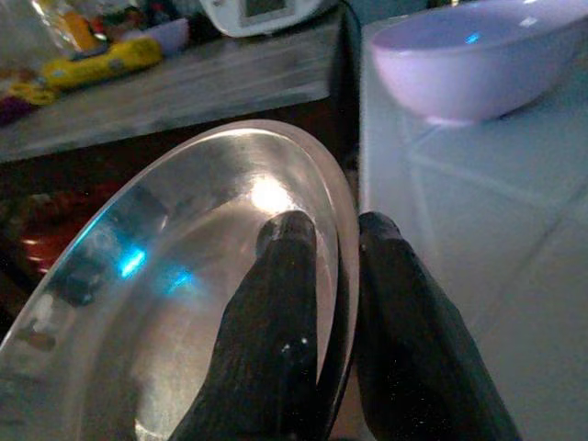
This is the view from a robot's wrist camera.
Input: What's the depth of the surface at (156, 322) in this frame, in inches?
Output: approx. 6.4 in
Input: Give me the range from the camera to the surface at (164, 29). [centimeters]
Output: approx. 88.1 cm
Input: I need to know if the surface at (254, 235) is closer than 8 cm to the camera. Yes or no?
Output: no
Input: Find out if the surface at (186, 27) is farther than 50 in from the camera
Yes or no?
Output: no
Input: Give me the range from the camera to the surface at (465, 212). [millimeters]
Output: approx. 187 mm
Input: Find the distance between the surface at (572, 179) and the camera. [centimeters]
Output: approx. 18.4 cm
